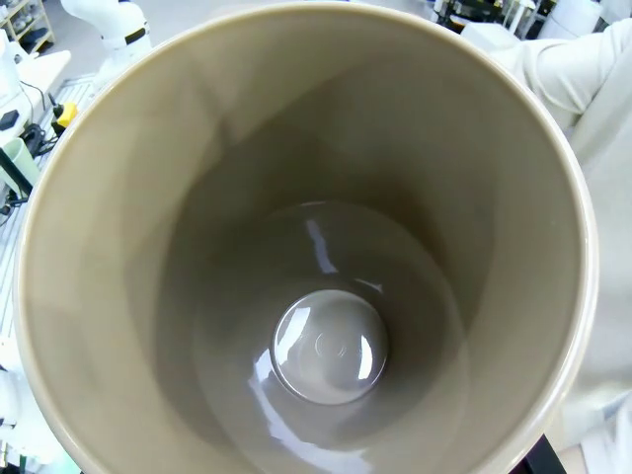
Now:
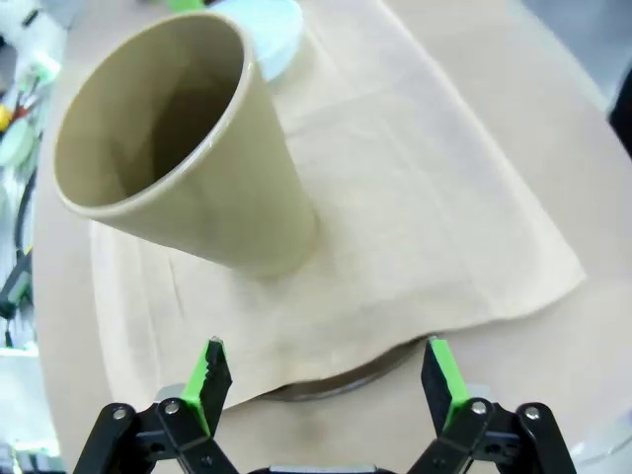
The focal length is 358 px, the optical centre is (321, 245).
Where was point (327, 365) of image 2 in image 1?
out of view
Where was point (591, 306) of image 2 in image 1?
out of view
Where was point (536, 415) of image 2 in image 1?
on the gripper
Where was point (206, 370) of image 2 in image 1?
out of view
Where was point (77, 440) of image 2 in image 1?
out of view
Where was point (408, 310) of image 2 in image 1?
out of view
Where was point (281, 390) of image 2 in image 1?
out of view
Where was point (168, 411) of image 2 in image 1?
on the gripper
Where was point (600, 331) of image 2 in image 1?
out of view
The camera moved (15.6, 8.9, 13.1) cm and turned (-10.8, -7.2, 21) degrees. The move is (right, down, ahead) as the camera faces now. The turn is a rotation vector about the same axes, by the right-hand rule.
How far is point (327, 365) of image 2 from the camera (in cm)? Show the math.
In image 1: out of view, so can't triangulate
Depth ~ 21.6 cm
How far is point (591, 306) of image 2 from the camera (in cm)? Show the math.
In image 1: out of view, so can't triangulate
Depth ~ 19.9 cm
